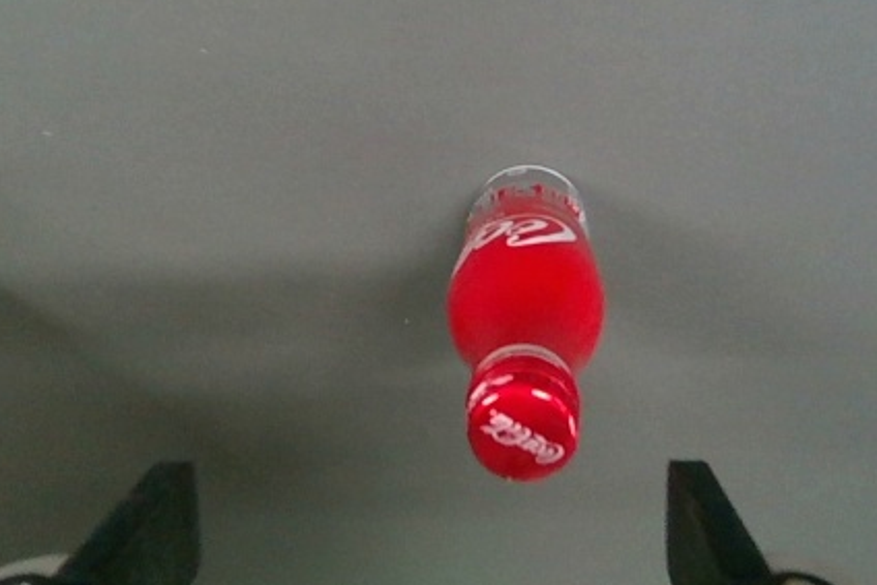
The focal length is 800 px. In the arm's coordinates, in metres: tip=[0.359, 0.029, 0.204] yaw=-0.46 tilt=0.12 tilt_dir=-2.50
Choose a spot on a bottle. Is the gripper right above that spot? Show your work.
Bottle: at (524, 319)
Where the gripper would land: (452, 333)
Gap right in the image ≈ 0.021 m
Gap up in the image ≈ 0.008 m
Image right, in the arm's axes = (cos(yaw), sin(yaw)) = (cos(-0.46), sin(-0.46)) = (0.896, -0.444)
Image up, in the arm's axes = (-sin(yaw), cos(yaw)) = (0.444, 0.896)
Move = gap right × image right + gap up × image up = 0.021 × (0.896, -0.444) + 0.008 × (0.444, 0.896) = (0.022, -0.002) m
New position = tip + move = (0.359, 0.029) + (0.022, -0.002) = (0.381, 0.027) m
Length of the move = √(0.022² + (-0.002)²) = 0.022 m
Lined up (within 0.02 m)? 0.022 ≥ 0.02, so no
